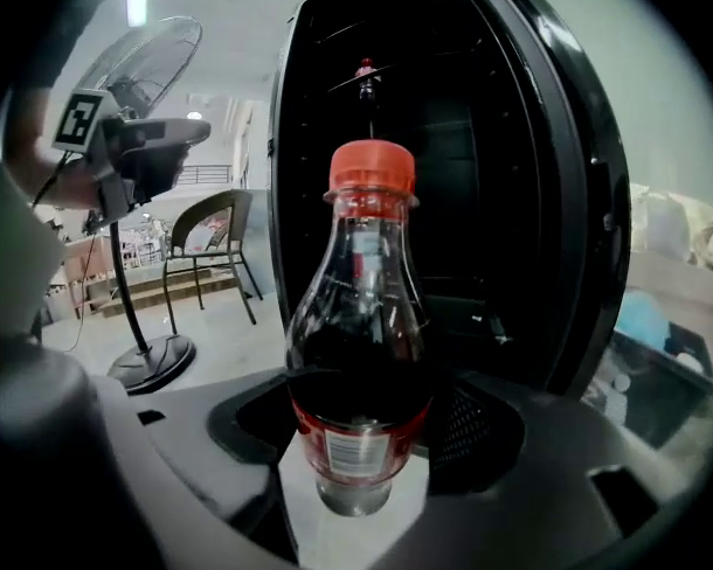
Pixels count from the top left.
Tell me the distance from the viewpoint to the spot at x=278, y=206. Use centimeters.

It's roughly 25.4 cm from the lens.

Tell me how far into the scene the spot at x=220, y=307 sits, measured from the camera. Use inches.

41.7 in from the camera.

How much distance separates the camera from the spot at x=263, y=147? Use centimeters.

Looks like 211.2 cm.

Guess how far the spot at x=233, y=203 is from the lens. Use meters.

Approximately 0.737 m.

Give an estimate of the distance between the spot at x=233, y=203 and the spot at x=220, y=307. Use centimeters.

73.7 cm

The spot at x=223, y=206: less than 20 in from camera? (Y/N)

N

